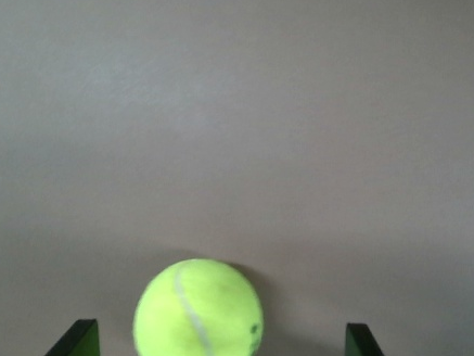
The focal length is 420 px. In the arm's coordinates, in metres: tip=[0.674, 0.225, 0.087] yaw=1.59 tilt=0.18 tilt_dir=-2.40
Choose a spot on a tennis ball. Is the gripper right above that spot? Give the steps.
Tennis ball: pixel (199, 313)
Going straight down, the gripper lands at: (240, 303)
Error right in the picture: about -0.017 m
Error up in the picture: about -0.001 m
Picture right, in the arm's axes = (cos(yaw), sin(yaw)) = (cos(1.59), sin(1.59)) = (-0.019, 1.000)
Picture up, in the arm's axes = (-sin(yaw), cos(yaw)) = (-1.000, -0.019)
Move = error right * picture right + error up * picture up = -0.017 * (-0.019, 1.000) + (-0.001) * (-1.000, -0.019) = (0.001, -0.017) m
Goal = tip + move = (0.674, 0.225) + (0.001, -0.017) = (0.675, 0.208) m
Distance to move = sqrt(0.001^2 + (-0.017)^2) = 0.017 m
Lined up (within 0.02 m)? 0.017 < 0.02, so yes
